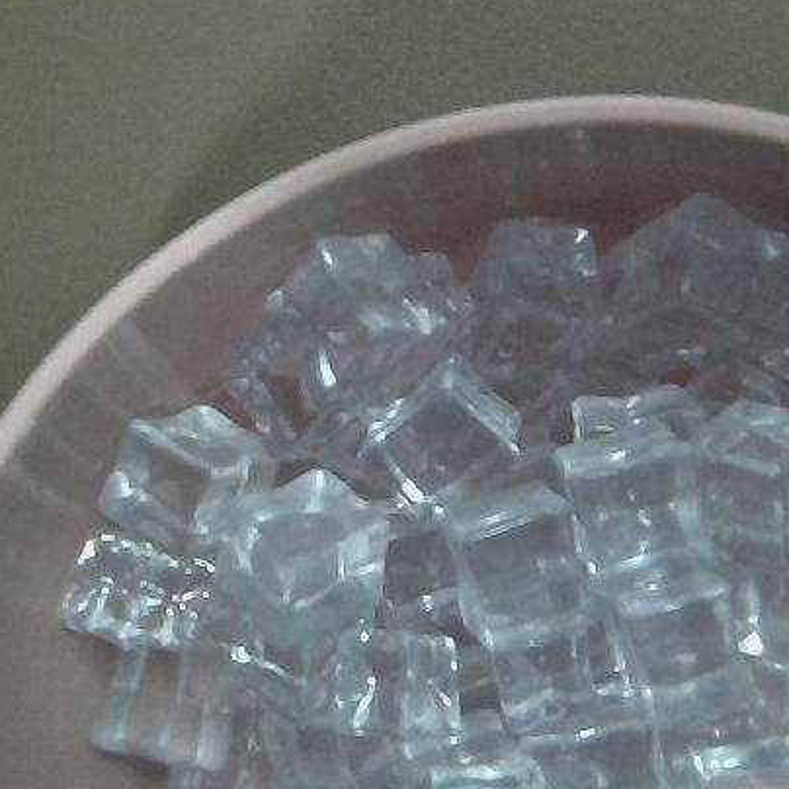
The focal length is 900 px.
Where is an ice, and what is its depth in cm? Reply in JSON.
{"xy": [184, 461], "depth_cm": 16.3}
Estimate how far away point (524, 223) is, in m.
0.168
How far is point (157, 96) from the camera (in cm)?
20.9
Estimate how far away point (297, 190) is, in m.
0.117
